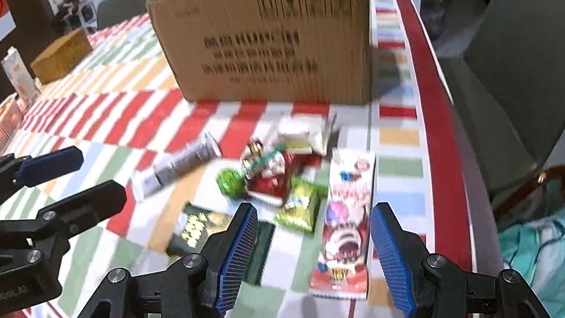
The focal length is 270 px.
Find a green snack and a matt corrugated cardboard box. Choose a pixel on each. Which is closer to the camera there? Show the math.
Green snack: pixel (299, 214), depth ≈ 20.2 cm
Matt corrugated cardboard box: pixel (279, 26), depth ≈ 23.0 cm
Compare the depths: 20.2 < 23.0
Closer to the camera: green snack
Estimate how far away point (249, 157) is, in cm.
24.2
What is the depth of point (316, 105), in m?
0.301
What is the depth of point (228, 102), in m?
0.323
